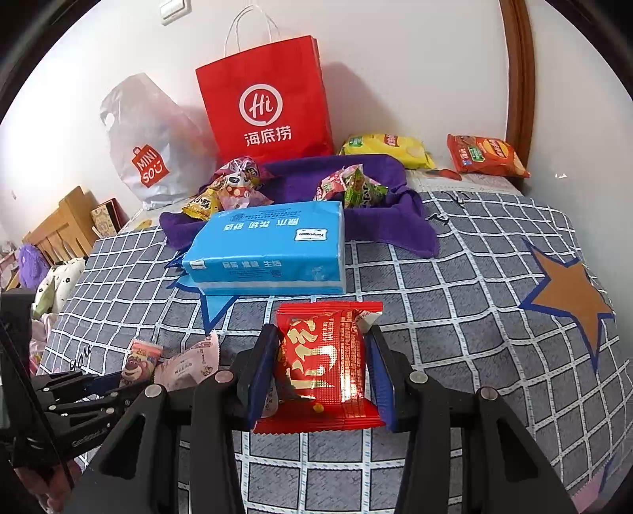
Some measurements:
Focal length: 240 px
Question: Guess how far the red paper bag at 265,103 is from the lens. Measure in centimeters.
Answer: 35.5 centimeters

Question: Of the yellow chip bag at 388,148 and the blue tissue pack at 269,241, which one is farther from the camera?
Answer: The yellow chip bag

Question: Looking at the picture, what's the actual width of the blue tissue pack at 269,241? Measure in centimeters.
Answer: 9.2 centimeters

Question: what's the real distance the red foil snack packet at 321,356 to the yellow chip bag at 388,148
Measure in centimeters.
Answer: 43.3 centimeters

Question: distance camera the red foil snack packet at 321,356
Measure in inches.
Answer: 3.7 inches

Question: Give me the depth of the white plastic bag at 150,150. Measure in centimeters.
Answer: 36.7 centimeters

